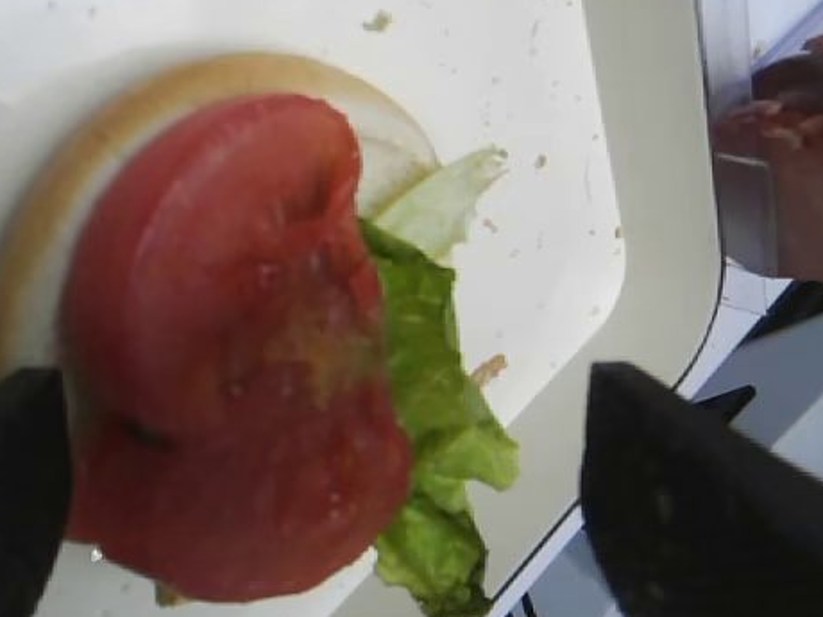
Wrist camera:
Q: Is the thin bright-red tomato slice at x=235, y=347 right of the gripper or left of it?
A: left
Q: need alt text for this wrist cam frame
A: Red tomato slices and green lettuce on a bun, on a white surface scattered with crumbs.
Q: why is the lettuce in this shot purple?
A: It isn't purple, the lettuce is green.
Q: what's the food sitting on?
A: a white tray or board with crumbs on it
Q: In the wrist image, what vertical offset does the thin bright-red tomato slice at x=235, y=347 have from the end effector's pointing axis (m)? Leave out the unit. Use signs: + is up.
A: +0.004
